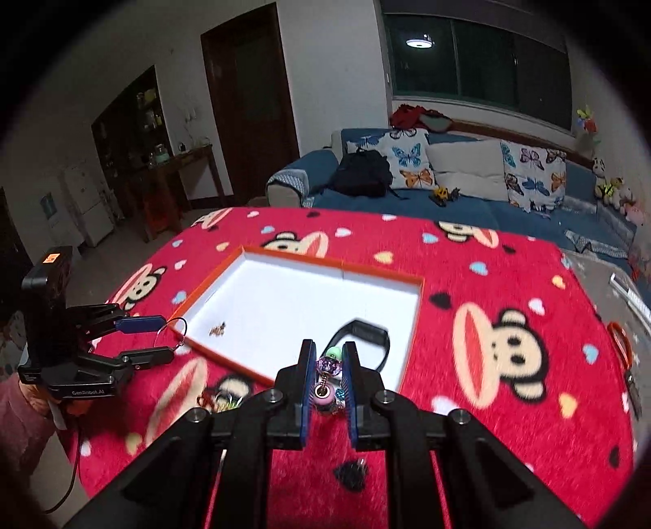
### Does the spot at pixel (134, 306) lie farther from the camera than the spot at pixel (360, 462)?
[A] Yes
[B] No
[A]

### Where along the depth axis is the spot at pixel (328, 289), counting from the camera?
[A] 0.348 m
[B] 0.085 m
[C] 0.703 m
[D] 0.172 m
[A]

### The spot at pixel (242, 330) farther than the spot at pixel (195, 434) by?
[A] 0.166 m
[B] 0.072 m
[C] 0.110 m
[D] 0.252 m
[D]

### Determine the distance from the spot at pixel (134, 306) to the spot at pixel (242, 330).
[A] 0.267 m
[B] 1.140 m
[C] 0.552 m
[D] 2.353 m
[A]

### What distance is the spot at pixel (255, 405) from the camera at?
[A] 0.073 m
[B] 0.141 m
[A]

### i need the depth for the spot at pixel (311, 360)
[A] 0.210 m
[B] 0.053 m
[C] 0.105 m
[C]

